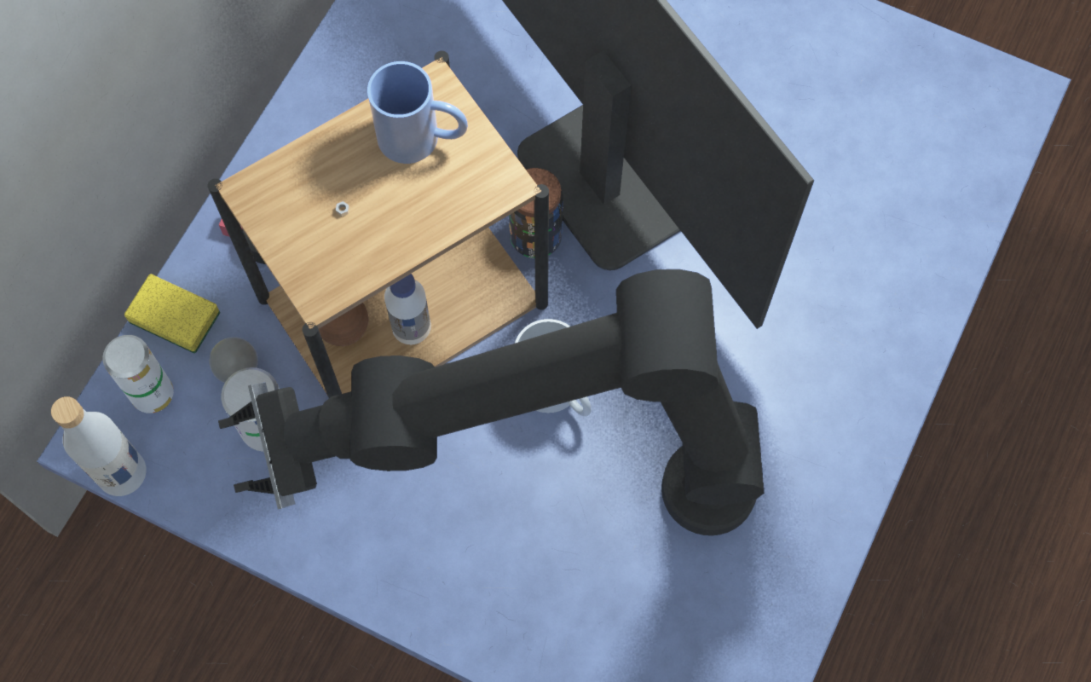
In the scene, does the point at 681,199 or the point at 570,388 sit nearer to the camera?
the point at 570,388

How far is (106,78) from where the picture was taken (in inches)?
80.65

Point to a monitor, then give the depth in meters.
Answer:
(666,141), 1.715 meters

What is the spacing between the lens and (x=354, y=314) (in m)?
1.83

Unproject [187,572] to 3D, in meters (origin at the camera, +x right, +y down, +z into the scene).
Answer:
(-0.593, 0.384, 2.526)

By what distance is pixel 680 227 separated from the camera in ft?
6.00

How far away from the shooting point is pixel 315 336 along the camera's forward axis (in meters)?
1.57

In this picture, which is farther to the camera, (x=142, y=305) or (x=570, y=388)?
(x=142, y=305)

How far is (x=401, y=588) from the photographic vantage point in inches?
70.24

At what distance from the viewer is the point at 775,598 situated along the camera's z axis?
1.78 meters

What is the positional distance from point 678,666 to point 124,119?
1084mm

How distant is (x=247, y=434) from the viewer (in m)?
1.78

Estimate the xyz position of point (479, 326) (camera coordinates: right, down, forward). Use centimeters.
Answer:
(-8.2, -1.9, 189.4)

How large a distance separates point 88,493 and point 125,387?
0.88 m

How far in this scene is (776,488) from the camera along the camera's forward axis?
1829 millimetres

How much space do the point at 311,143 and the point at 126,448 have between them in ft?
1.38

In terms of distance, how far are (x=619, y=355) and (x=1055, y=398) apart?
1.53 metres

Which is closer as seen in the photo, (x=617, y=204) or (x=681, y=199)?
(x=681, y=199)
